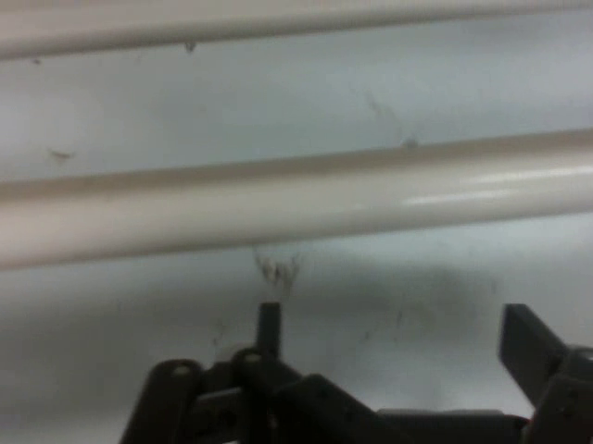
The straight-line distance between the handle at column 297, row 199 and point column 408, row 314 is 0.123 metres.
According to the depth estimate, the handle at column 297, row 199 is 0.133 metres from the camera.
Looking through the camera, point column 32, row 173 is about 0.249 metres away.
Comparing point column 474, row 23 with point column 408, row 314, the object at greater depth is point column 474, row 23.
